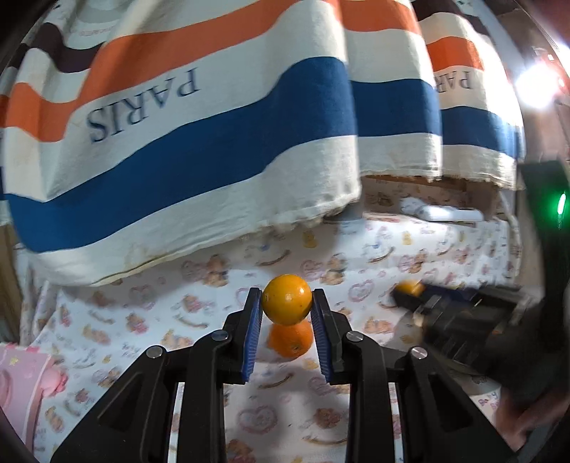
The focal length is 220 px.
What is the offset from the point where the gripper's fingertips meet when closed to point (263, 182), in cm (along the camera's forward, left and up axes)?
(3.4, 1.5, 7.7)

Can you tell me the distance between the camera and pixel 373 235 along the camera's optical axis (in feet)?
0.81

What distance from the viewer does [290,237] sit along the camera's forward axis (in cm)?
23.6

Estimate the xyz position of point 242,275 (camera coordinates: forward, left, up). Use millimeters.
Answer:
(233, 45, -41)

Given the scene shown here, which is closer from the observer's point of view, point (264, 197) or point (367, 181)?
point (264, 197)

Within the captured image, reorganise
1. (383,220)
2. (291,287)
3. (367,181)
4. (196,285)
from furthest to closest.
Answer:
(367,181) → (383,220) → (196,285) → (291,287)

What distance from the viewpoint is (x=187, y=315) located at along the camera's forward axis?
0.754ft

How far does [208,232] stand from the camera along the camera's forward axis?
0.18 meters

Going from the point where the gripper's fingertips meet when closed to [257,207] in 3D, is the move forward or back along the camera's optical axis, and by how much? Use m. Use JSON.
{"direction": "forward", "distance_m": 0.042}

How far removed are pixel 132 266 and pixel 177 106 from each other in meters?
0.15

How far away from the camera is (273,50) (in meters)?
0.14

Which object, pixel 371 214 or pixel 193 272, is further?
pixel 371 214

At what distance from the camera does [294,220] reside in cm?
14.0

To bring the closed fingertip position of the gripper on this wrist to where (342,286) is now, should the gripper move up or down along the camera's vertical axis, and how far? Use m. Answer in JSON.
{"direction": "down", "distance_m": 0.023}

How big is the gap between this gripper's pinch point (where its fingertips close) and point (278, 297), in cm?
2.3

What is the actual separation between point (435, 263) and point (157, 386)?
356 millimetres

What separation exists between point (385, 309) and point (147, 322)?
0.32 metres

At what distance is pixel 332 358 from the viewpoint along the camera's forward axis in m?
0.07

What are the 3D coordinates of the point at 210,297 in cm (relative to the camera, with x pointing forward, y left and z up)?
(23.2, 8.3, -6.7)

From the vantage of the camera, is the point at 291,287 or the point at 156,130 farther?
the point at 156,130

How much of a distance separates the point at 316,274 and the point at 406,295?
11.2 centimetres

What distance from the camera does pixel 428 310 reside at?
0.363ft

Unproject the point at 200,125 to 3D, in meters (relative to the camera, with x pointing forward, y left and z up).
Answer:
(0.159, 0.071, 0.095)

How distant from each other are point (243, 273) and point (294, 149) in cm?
14.7

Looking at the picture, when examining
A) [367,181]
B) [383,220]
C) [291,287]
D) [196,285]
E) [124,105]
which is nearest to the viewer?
[291,287]

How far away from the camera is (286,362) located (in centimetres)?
21.9

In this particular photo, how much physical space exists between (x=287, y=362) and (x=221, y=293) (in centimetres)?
11.0
